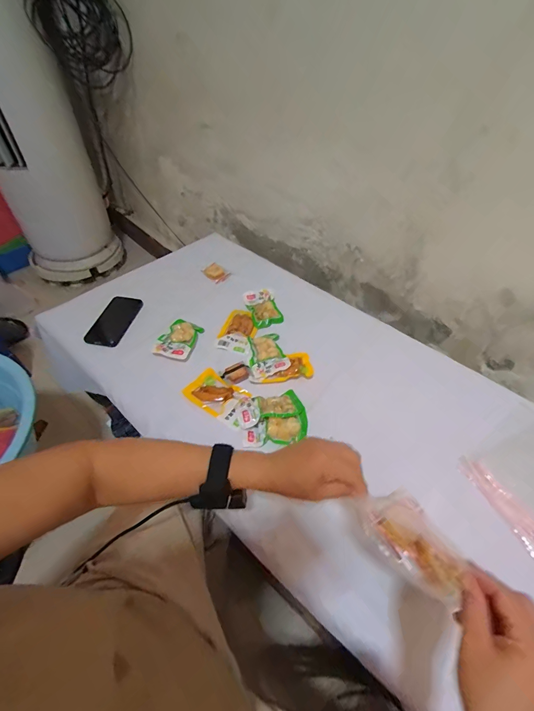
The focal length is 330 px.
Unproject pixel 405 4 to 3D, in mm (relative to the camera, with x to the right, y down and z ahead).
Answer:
(254, -644, 610)

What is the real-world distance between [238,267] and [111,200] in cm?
121.7

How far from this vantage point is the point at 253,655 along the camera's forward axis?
0.757 meters

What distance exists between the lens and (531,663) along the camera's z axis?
0.244 metres

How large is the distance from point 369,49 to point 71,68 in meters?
1.016

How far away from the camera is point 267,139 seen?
99.2cm

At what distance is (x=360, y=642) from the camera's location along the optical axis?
44.7cm

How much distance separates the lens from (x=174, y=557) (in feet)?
1.645

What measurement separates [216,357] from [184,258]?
0.391 meters

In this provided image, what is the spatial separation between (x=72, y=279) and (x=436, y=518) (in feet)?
5.438

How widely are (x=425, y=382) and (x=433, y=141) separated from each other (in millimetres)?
519

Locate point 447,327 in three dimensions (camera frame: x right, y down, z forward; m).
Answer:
(0.494, -0.077, 0.912)

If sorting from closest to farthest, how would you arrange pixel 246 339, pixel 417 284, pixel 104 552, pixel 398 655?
pixel 398 655, pixel 104 552, pixel 246 339, pixel 417 284

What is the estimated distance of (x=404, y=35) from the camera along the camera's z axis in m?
0.638

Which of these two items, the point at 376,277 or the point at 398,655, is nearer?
the point at 398,655

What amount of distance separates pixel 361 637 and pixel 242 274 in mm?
789

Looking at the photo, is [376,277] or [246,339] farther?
[376,277]

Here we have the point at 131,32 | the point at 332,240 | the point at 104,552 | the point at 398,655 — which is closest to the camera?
the point at 398,655

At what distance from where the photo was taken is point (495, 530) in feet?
1.751

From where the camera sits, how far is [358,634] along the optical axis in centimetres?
45.0

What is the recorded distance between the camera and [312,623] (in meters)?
0.695

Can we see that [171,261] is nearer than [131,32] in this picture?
Yes

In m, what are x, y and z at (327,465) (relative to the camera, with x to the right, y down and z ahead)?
(0.070, 0.126, 0.381)
